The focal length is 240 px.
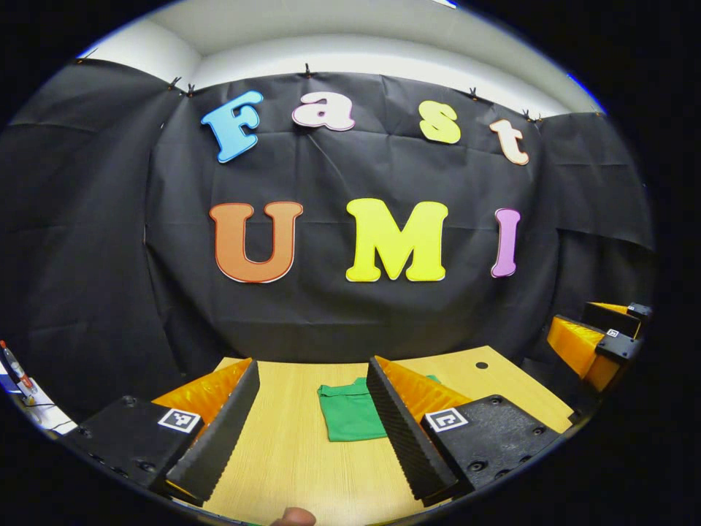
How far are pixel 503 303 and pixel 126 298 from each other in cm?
134.1

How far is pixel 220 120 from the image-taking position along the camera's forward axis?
2.124 feet

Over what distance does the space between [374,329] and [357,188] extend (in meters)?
0.51

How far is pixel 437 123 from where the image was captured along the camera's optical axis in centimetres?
73.6

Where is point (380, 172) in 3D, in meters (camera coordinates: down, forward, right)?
(-0.339, 0.716, 0.108)

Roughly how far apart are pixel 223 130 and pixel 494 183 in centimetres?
105.5

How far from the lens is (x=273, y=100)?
2.217ft

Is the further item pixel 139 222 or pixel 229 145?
pixel 229 145

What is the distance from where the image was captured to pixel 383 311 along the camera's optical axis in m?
0.72

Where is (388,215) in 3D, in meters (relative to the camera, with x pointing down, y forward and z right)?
(-0.171, 0.721, 0.122)

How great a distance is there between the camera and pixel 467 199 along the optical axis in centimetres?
75.4

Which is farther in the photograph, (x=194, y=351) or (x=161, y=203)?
(x=194, y=351)

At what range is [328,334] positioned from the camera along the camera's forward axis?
0.71 metres

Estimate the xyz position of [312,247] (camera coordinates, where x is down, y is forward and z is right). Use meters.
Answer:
(-0.055, 0.700, -0.113)

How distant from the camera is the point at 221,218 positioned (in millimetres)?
665

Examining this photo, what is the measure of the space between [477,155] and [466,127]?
0.16 metres

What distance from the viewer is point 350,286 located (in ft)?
2.33

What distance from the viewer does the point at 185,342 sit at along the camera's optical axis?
644 millimetres

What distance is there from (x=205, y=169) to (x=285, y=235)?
0.42m

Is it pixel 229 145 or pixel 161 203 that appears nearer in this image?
pixel 161 203

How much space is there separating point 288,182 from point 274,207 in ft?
0.35
